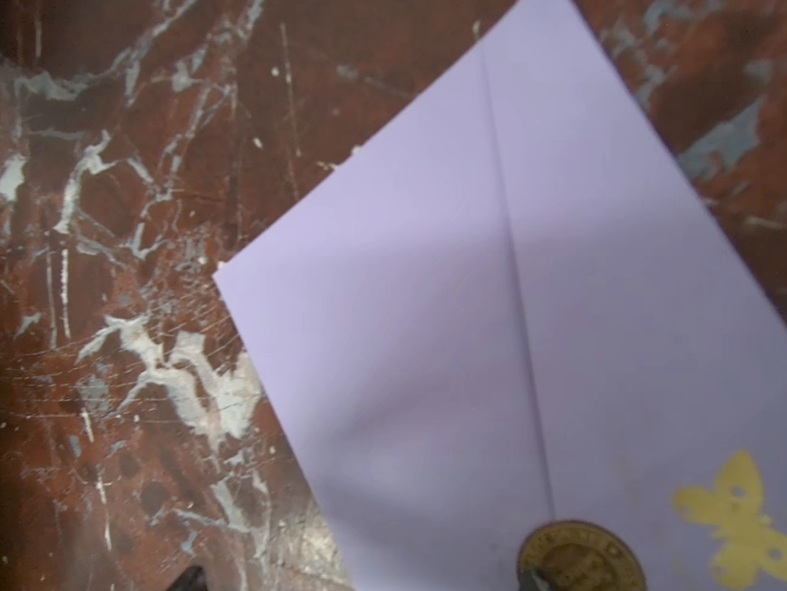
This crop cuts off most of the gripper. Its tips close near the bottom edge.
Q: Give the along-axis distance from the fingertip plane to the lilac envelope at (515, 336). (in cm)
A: 2.3 centimetres
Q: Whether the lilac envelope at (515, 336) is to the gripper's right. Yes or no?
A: yes
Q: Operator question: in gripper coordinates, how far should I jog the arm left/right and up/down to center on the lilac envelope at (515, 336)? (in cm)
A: right 3.5 centimetres, then up 4.9 centimetres
